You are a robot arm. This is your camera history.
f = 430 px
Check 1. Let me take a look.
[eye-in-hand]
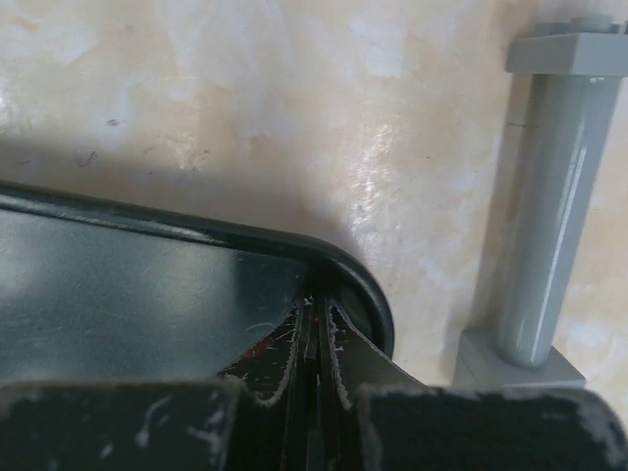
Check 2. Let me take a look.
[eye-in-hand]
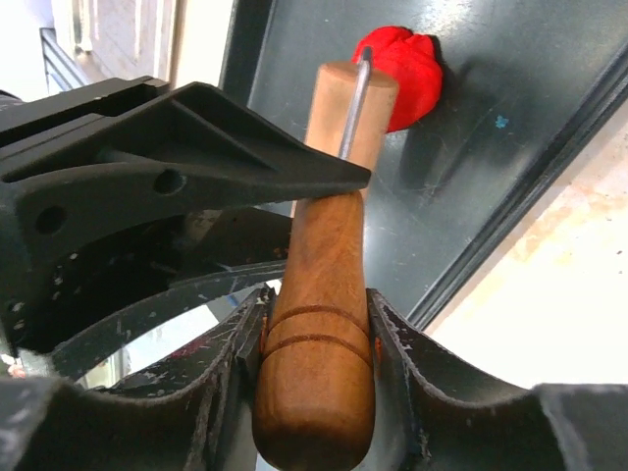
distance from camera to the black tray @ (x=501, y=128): 214 mm.
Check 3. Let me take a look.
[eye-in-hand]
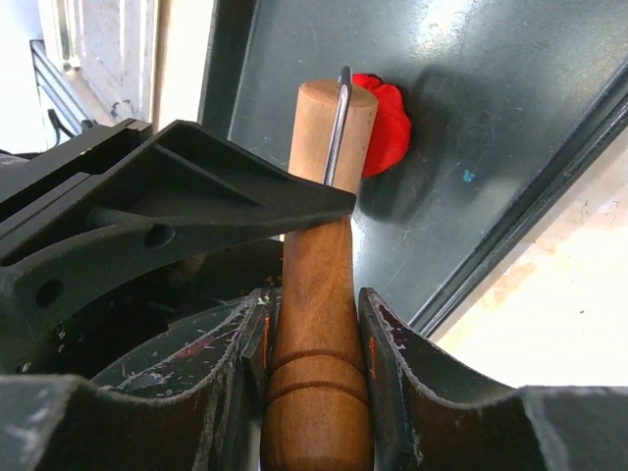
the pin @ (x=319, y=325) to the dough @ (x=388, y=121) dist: 138 mm.
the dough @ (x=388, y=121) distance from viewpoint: 221 mm.
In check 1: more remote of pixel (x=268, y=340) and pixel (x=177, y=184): Pixel (x=177, y=184).
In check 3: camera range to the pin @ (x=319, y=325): 119 mm.
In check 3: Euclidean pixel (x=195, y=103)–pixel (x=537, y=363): 336 mm.
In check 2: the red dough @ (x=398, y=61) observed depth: 226 mm.
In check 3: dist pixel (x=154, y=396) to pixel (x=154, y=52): 398 mm.
